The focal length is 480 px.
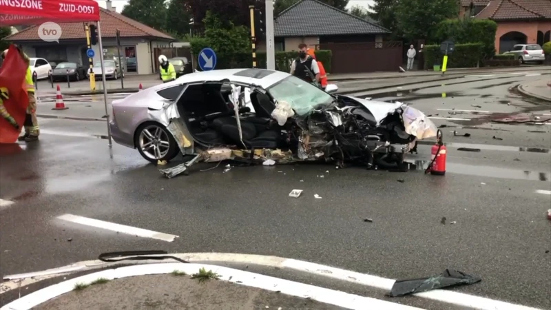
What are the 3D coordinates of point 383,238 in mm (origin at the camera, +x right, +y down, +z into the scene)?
(1041, 803, 4602)

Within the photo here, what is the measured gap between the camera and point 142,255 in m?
4.27

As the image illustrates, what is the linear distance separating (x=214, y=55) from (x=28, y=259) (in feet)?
33.9

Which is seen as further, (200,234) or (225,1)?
(225,1)

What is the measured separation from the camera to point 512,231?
472 centimetres

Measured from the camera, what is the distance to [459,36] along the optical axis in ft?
121

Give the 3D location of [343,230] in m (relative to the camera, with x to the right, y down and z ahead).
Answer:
(0.69, 0.76, 4.84)

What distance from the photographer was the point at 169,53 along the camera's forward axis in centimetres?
4419

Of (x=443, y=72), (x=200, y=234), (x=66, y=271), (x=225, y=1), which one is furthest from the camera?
(x=225, y=1)

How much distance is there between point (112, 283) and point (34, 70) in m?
32.9

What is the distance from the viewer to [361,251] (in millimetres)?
4332

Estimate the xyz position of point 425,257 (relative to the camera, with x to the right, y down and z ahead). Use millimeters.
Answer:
(1303, 892, 4152)

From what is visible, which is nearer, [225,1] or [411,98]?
[411,98]

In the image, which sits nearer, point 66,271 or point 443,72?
point 66,271

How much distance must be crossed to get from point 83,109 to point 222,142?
33.2 ft

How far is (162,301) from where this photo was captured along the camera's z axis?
3.33m

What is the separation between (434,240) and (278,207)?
1849mm

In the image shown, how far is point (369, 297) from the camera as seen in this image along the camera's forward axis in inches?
136

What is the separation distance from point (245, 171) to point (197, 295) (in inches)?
158

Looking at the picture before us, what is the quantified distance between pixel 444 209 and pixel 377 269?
5.95 ft

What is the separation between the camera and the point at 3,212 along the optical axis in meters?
5.80

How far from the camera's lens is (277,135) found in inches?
293

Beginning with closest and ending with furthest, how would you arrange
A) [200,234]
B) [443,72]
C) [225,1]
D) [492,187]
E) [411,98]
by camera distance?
1. [200,234]
2. [492,187]
3. [411,98]
4. [443,72]
5. [225,1]
